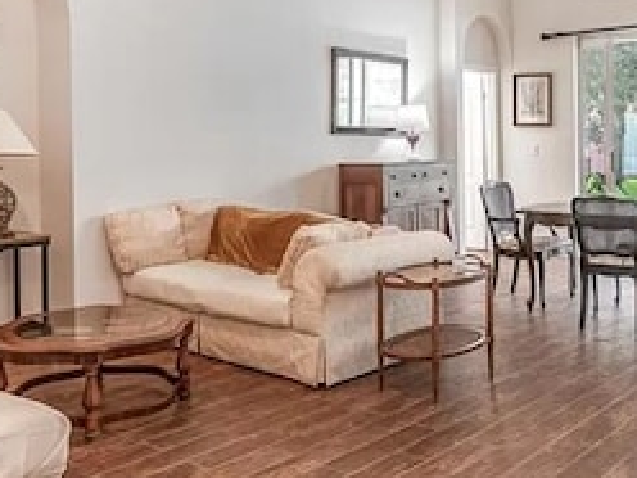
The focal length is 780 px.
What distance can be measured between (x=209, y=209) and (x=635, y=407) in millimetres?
2932

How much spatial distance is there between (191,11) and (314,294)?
99.5 inches

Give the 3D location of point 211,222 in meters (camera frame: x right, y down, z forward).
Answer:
(-0.72, -0.13, 5.35)

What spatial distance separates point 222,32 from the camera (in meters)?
5.60

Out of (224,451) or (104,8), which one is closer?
(224,451)

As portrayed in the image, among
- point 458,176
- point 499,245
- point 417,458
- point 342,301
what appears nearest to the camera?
point 417,458

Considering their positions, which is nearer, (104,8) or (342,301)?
(342,301)

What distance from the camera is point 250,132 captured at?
5.89 metres

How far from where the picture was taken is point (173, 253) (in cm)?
519

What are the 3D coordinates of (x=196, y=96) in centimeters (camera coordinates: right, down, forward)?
(-86, -103, 549)

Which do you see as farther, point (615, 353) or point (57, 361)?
point (615, 353)

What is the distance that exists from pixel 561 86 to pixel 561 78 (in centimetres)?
8

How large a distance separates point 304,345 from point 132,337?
3.20ft

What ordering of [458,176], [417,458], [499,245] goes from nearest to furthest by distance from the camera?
[417,458] → [499,245] → [458,176]

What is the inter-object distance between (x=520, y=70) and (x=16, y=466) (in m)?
7.23

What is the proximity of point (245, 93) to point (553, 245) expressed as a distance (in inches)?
103

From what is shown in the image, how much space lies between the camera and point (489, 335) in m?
4.05

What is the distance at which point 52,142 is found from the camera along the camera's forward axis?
4.98 m

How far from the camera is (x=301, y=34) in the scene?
6209 mm

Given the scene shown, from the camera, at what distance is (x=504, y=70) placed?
8457 mm

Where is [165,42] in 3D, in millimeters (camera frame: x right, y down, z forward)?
(-1048, -1363, 5276)

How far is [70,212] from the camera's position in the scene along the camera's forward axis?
490cm

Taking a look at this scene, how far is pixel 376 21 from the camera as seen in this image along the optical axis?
6.87m
